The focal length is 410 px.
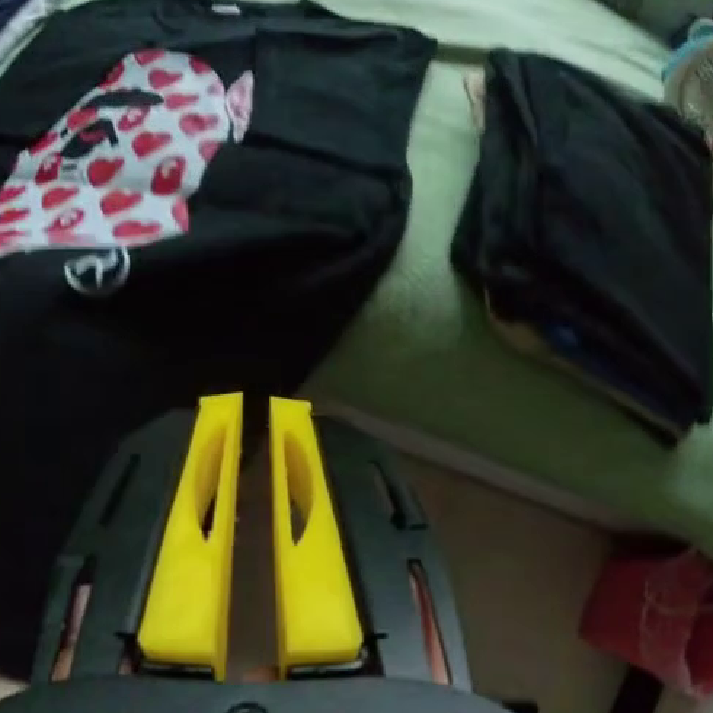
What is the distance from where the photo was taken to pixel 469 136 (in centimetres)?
38.7

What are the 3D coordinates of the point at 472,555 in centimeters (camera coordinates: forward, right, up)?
(71.4, 23.7, -36.6)

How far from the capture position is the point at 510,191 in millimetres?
289

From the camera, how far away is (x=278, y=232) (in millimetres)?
286

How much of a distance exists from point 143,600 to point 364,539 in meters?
0.043

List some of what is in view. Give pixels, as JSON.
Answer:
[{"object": "t-shirt", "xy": [40, 348]}]

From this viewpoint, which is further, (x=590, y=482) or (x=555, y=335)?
(x=590, y=482)

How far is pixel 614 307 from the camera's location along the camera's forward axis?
0.260 m

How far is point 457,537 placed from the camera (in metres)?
0.720

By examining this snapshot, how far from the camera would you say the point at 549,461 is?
1.152ft

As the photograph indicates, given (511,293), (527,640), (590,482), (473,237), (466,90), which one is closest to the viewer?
(511,293)

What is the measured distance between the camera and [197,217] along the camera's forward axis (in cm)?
30.1

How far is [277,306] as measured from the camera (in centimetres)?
30.2

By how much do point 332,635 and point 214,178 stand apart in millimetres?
339

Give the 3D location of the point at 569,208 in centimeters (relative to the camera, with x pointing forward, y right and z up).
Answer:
(26.7, 15.3, 10.5)

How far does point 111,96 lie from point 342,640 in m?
0.498

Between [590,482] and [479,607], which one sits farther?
[479,607]

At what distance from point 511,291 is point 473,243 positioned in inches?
2.69
